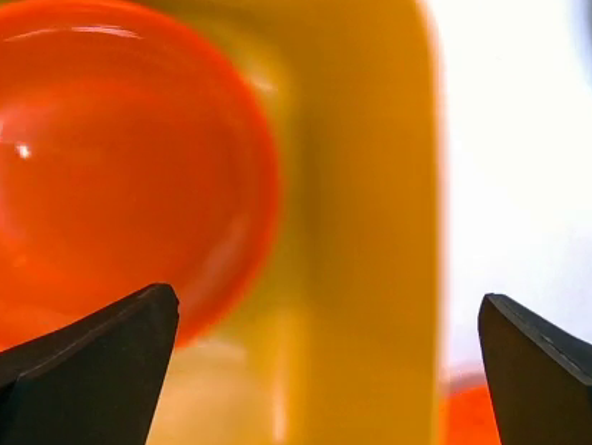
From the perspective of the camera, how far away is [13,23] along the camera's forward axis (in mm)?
217

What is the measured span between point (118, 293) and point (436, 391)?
0.476 ft

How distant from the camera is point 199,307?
0.260 meters

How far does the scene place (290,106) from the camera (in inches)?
11.40

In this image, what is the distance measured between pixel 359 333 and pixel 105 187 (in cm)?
13.5

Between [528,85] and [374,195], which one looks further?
[528,85]

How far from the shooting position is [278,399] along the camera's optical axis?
32.0 centimetres

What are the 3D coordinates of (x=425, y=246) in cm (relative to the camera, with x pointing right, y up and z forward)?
(5.2, -1.0, 22.4)

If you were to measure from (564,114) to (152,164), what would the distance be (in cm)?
28.7

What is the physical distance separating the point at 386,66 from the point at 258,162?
0.078m

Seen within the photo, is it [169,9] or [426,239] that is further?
[169,9]

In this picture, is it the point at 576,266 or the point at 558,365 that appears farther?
the point at 576,266

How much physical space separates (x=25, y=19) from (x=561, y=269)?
367 mm

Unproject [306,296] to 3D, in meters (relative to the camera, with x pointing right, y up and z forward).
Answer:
(0.006, -0.041, 0.314)

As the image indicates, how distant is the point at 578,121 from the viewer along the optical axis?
1.281 feet

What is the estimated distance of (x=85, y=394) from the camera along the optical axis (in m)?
0.104

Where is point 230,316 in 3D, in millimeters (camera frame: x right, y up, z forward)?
(-34, -50, 301)

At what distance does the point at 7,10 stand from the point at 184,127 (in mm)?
78

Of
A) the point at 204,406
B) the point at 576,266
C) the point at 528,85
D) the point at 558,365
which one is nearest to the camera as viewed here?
the point at 558,365

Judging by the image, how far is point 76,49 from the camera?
0.234 m

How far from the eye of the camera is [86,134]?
0.246m

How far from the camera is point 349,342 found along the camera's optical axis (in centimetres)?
28.4

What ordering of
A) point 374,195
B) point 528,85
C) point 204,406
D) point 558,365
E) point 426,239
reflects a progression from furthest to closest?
point 528,85 → point 204,406 → point 374,195 → point 426,239 → point 558,365
